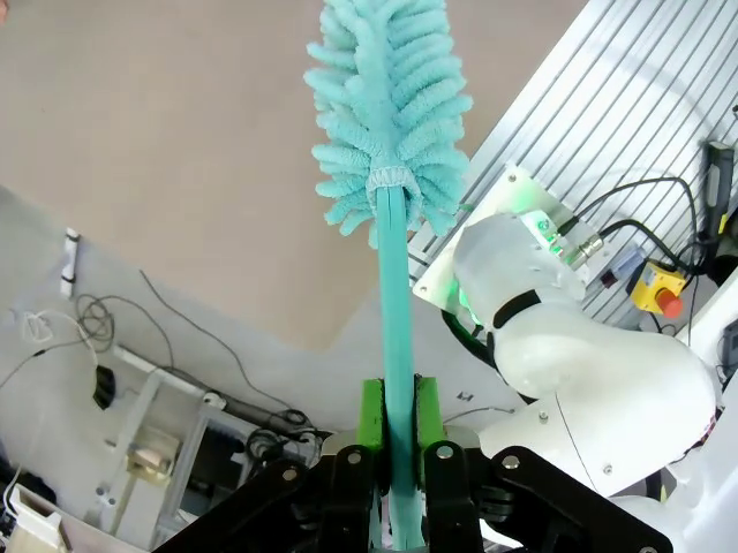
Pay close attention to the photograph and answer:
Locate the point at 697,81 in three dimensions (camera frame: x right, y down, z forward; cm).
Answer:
(48.6, -30.4, 43.8)

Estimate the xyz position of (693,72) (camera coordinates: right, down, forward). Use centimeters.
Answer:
(47.5, -31.4, 43.1)

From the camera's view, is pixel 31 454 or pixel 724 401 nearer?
pixel 724 401

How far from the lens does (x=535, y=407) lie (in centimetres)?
32.4

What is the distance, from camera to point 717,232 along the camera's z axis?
53.5cm

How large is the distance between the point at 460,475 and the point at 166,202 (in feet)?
1.41

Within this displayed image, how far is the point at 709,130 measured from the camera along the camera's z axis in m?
0.48

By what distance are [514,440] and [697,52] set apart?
1.982ft

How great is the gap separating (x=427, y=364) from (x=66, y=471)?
3.00 meters

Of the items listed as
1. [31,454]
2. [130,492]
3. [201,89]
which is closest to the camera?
[201,89]

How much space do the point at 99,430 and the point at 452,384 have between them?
2.09m

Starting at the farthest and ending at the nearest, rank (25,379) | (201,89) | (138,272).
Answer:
(25,379) > (138,272) > (201,89)

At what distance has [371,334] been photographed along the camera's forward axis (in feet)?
5.32

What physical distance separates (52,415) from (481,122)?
291.6cm

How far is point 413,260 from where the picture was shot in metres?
0.61

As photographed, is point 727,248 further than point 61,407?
No

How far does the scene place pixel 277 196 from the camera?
415 mm

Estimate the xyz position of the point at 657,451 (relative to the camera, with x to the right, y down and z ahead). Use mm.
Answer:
(216, 128, 249)

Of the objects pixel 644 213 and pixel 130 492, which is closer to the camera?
pixel 644 213

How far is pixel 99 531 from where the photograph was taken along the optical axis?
3.287 feet

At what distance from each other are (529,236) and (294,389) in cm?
148.2

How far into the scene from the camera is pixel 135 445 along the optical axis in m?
2.04

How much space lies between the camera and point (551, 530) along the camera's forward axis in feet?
0.26
